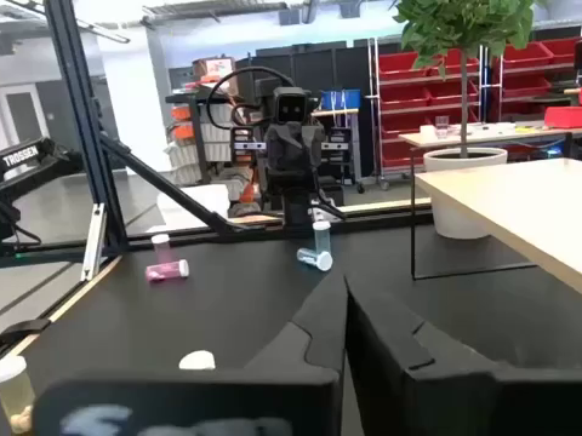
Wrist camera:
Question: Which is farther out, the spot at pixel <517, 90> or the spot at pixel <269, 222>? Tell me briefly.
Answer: Farther: the spot at pixel <517, 90>

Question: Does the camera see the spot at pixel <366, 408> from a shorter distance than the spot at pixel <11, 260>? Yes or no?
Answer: yes

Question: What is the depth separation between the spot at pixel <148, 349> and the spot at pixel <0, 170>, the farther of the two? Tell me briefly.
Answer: Just about 31.9 centimetres.

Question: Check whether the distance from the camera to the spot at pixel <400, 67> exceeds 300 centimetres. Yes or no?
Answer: yes

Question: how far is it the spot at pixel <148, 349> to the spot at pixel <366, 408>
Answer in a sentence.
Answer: I'd say 42.0 centimetres.

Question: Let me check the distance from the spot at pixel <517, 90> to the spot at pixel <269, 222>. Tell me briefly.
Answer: Approximately 457.2 centimetres.

